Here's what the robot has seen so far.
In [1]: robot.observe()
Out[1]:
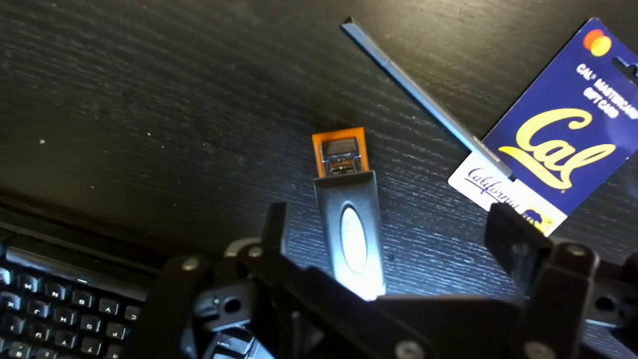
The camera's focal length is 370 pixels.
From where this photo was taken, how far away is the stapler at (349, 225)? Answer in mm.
187 mm or so.
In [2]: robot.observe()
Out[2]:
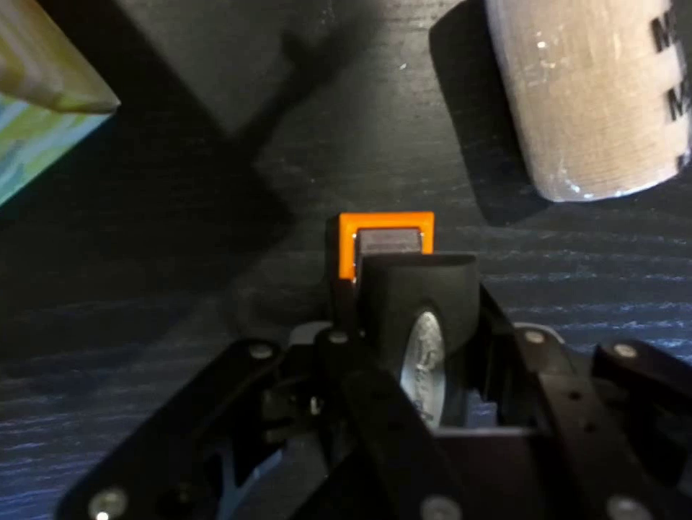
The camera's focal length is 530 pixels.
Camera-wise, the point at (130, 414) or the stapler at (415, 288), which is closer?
Looks like the stapler at (415, 288).
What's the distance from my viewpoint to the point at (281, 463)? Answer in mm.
Roughly 223 mm.
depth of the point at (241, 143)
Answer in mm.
Somewhere near 191 mm.
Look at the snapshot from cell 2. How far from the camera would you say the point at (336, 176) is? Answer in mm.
Estimated at 201 mm.
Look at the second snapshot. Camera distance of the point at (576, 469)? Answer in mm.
It's roughly 79 mm from the lens.
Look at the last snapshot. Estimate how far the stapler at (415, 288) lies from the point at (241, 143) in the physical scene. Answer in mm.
Straight line: 88 mm.
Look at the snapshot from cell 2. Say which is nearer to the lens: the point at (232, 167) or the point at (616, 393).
I'd say the point at (616, 393).
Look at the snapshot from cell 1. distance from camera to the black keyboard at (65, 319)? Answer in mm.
About 270 mm.
